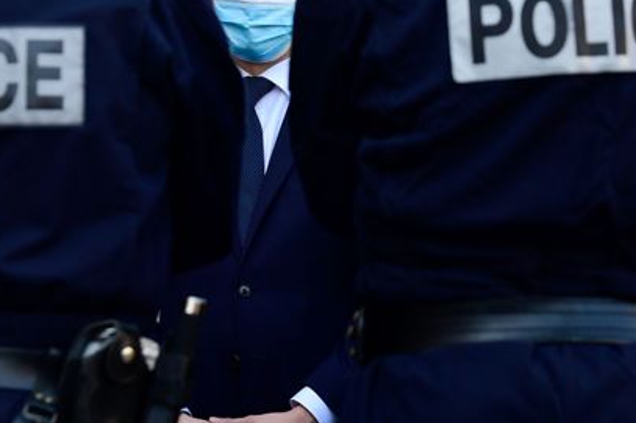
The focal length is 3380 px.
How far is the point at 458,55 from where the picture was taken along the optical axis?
602cm

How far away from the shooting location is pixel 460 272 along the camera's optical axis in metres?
5.98

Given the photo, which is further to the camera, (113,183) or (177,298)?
(177,298)

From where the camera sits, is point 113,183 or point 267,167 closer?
point 113,183

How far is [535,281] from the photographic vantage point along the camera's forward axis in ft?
19.5

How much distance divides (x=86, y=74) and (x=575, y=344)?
1028 millimetres

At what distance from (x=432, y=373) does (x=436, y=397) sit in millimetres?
70

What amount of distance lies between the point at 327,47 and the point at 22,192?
71cm

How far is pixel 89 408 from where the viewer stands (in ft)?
19.9

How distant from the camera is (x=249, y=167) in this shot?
868cm

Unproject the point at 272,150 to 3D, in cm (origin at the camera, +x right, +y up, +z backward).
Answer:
(-12, 16, -862)

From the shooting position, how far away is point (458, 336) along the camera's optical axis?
5.96 meters

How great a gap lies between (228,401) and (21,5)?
2389mm

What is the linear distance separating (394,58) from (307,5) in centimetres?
40

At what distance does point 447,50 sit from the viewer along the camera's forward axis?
6064 mm

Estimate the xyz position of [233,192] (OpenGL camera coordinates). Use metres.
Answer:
(-0.17, 0.04, -6.95)

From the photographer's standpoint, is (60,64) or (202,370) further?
(202,370)

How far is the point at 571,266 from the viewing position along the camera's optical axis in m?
5.97

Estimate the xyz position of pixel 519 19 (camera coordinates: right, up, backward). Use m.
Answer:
(0.36, 0.34, -5.99)

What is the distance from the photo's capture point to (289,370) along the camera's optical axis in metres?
8.29

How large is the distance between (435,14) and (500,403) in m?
0.76
